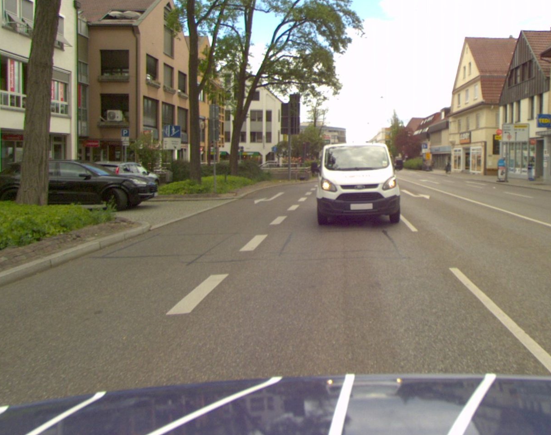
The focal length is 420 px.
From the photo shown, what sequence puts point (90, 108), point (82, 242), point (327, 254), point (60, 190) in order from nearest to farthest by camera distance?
point (327, 254), point (82, 242), point (60, 190), point (90, 108)

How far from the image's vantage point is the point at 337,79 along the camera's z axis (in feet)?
83.6

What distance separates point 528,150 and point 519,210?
66.9 ft

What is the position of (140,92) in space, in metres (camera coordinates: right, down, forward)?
(-9.67, -9.36, 32.33)

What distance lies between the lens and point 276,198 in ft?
61.8

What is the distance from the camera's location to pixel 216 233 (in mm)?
10292

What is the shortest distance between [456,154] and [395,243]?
45502 mm

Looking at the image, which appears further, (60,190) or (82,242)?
(60,190)

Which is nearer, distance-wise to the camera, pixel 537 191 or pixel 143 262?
pixel 143 262

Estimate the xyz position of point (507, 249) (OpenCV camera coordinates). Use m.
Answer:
(4.19, 0.60, 6.97)

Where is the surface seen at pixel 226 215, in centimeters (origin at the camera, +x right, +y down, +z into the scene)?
(-142, -12, 1376)

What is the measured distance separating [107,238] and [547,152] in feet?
89.8

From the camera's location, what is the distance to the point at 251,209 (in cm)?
1495

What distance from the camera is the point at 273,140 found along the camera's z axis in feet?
218

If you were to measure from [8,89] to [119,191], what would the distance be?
1657 centimetres

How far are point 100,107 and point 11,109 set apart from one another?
9.23 m

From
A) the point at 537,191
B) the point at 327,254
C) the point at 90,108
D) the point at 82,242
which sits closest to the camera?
the point at 327,254

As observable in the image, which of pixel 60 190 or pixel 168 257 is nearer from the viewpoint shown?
pixel 168 257

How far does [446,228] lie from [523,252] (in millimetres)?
2659

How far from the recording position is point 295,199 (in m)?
17.8

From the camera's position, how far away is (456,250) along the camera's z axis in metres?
7.15

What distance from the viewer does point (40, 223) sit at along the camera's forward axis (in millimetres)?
8762

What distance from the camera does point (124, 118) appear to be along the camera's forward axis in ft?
108
